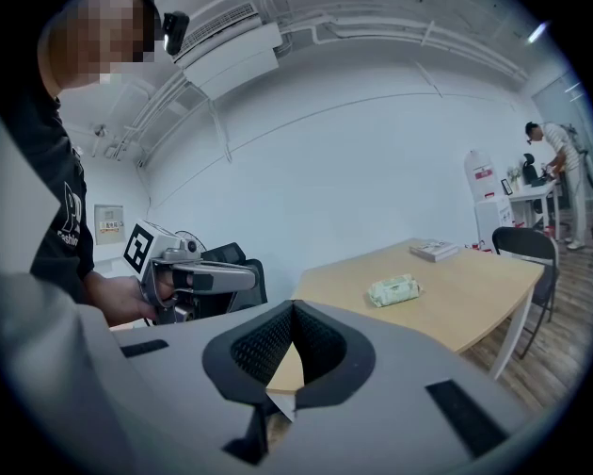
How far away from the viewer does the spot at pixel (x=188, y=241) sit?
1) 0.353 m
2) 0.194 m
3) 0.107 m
2

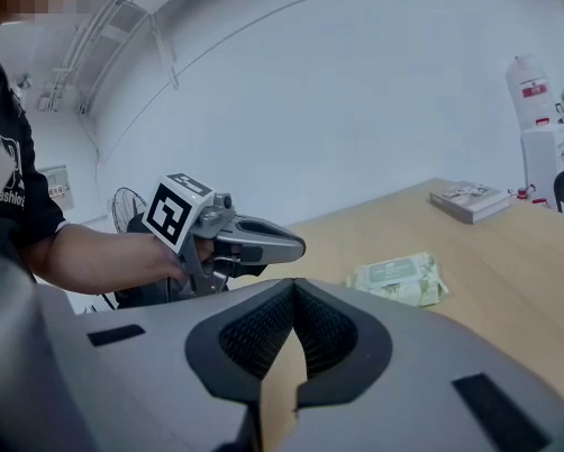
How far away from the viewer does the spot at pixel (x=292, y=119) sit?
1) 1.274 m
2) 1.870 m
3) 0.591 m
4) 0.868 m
4

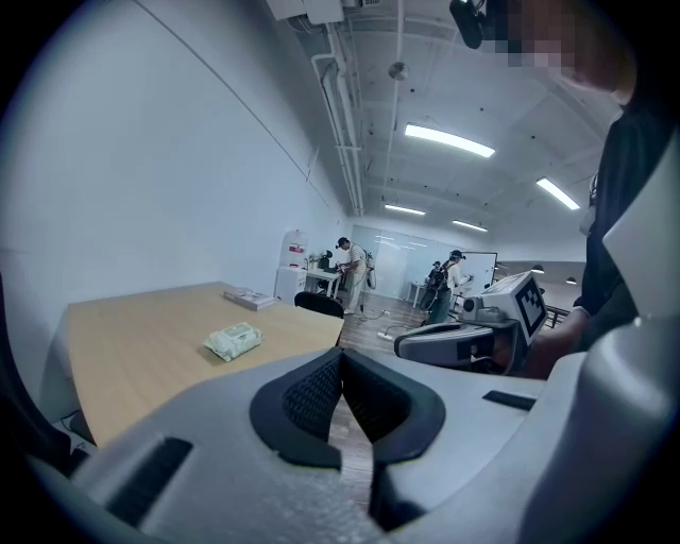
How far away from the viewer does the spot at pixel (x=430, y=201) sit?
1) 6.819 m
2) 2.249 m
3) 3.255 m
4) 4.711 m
4

